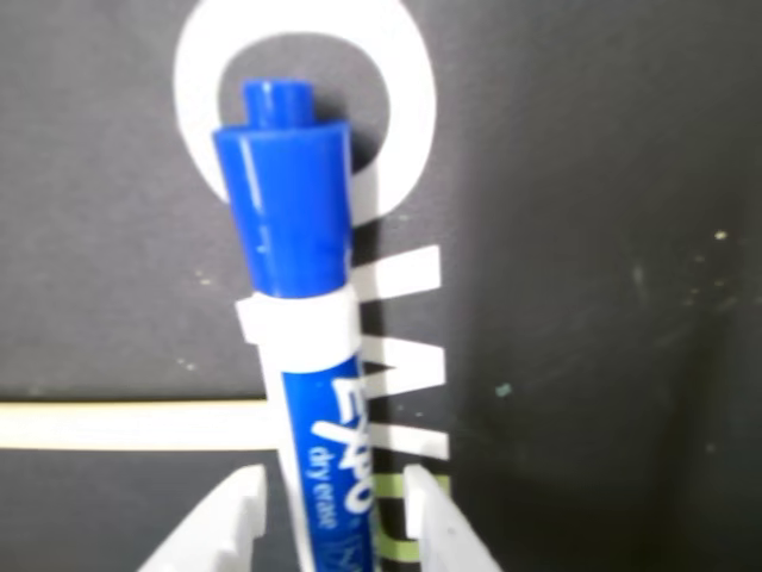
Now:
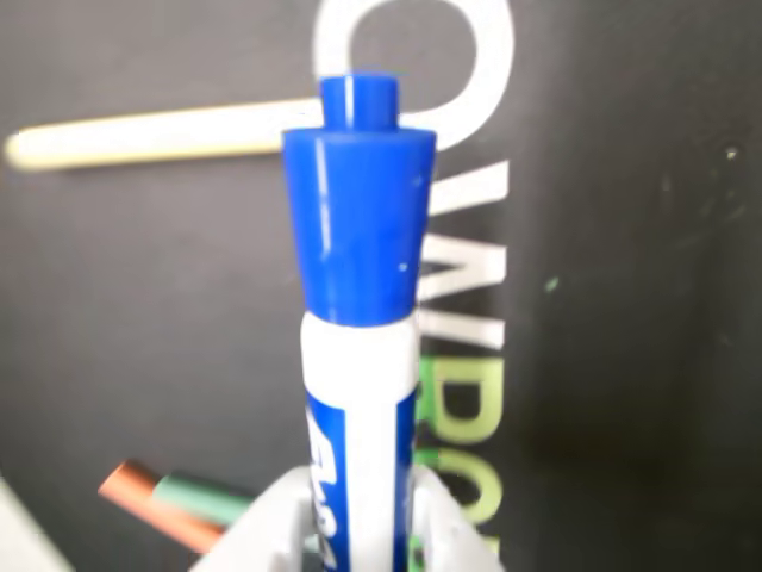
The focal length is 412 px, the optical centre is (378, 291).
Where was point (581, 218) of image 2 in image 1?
[535, 312]
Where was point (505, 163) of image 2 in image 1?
[435, 249]
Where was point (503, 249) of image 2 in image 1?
[440, 351]
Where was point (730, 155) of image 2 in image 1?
[719, 237]
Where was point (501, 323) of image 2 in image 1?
[445, 436]
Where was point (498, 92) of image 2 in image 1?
[420, 161]
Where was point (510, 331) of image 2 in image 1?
[456, 445]
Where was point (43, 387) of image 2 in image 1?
out of view
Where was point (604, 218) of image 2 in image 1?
[563, 313]
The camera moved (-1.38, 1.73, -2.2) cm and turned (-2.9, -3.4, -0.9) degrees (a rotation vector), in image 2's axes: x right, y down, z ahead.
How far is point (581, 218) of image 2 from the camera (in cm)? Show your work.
Match in image 1: (535, 312)
Lens distortion: small
With the camera's turn undone = (535, 312) rotated by (2.9, 3.4, 0.9) degrees = (563, 294)
Shift in y = 294 - 218 = 76 px
Pixels from centre = 294 - 291 = 3 px
Depth = (focal length * move down - pixels from centre * move ahead) / shift = (412 * 1.73 - 3 * (-2.2)) / 76 = (712.76 - (-6.6)) / 76 = 719.36 / 76 = 9.5 cm
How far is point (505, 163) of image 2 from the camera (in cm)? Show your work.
Match in image 1: (435, 249)
Lens distortion: small
With the camera's turn undone = (435, 249) rotated by (2.9, 3.4, 0.9) degrees = (461, 228)
Shift in y = 228 - 163 = 65 px
Pixels from centre = 228 - 291 = -63 px
Depth = (focal length * move down - pixels from centre * move ahead) / shift = (412 * 1.73 - (-63) * (-2.2)) / 65 = (712.76 - 138.6) / 65 = 574.16 / 65 = 8.8 cm
